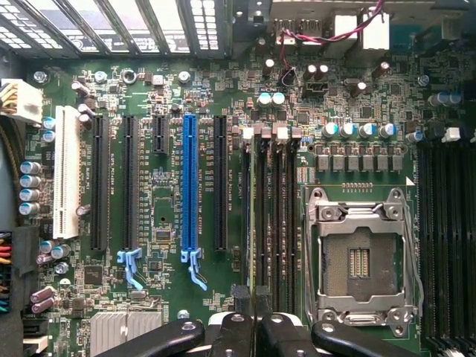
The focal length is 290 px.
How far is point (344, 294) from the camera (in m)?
0.202
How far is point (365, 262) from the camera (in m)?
0.204
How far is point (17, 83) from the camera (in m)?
0.182
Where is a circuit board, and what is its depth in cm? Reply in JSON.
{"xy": [93, 288], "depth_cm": 20.1}
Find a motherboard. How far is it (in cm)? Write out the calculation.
Pixel: (192, 180)
Edges: (21, 204), (419, 202)
Size in pixels = √((419 - 21)² + (204 - 202)²) = 398 px
Actual size ≈ 27.6 cm
Distance from the camera = focal length · actual size / size in pixels = 290 · 27.6 / 398 = 20.1 cm
